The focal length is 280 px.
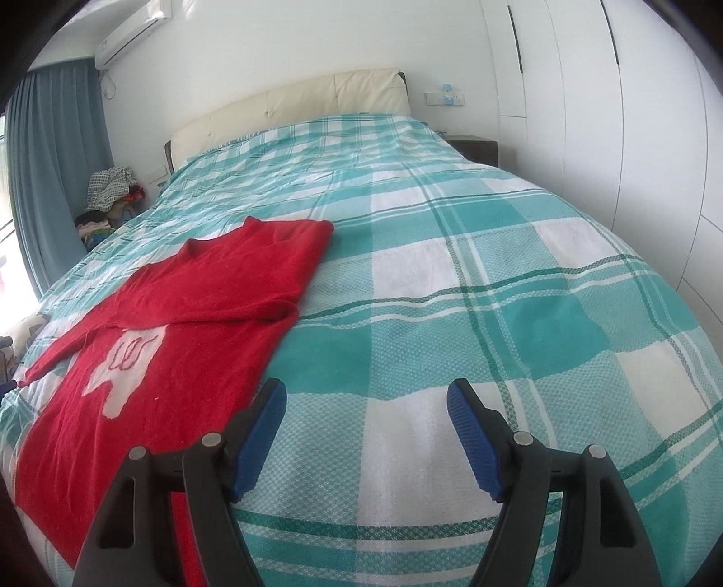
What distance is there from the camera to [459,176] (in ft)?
1.31

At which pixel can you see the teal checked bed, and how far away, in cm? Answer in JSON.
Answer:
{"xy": [497, 271], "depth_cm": 21.4}

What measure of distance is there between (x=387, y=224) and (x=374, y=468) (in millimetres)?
268

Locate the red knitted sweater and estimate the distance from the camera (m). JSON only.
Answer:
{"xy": [180, 316], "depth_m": 0.240}

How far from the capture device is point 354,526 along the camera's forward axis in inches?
3.68

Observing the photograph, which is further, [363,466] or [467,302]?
[467,302]

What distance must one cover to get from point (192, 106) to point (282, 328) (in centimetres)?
217.6

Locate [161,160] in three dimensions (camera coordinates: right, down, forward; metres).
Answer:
(-1.623, -1.188, 1.517)

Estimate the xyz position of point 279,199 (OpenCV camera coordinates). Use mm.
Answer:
(-180, -231, 529)

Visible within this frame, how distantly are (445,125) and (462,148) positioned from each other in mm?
387

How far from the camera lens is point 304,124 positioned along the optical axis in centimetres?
121.0

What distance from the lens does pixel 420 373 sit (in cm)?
15.9

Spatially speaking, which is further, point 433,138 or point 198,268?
point 433,138

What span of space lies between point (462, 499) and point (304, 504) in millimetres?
71

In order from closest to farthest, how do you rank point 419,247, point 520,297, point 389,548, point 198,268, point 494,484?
point 494,484 → point 389,548 → point 520,297 → point 419,247 → point 198,268

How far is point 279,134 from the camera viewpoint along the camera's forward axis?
120.2 cm

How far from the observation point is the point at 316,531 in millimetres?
93

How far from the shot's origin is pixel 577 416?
0.352 feet

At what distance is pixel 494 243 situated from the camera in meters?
0.24
